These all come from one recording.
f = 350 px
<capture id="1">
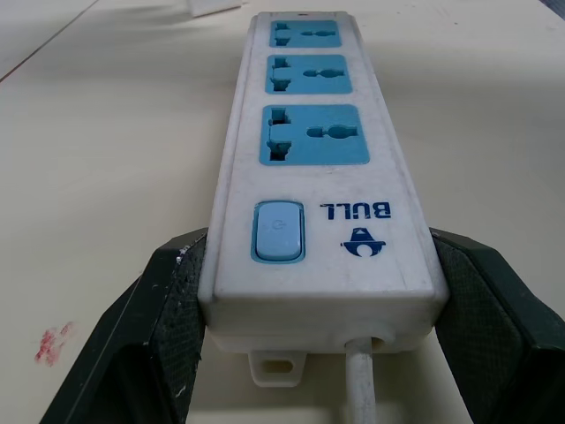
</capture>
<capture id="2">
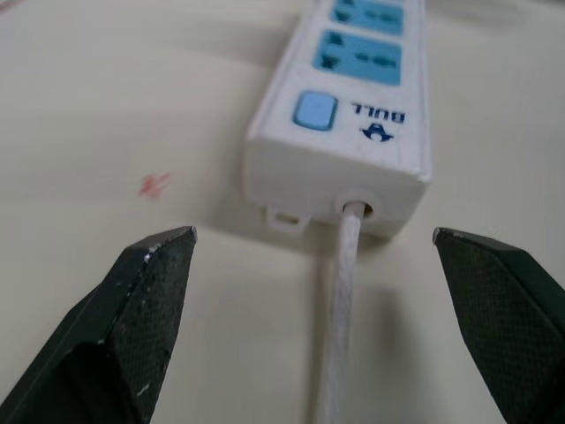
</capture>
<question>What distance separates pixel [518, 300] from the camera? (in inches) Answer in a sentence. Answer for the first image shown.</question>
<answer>I'd estimate 2.4 inches.</answer>
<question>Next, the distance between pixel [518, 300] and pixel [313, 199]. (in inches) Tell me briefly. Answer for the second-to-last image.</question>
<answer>Roughly 2.0 inches in a straight line.</answer>
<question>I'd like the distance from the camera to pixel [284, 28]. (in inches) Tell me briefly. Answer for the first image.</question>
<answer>Around 6.8 inches.</answer>
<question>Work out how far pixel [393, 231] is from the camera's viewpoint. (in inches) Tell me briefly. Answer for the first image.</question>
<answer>3.3 inches from the camera.</answer>
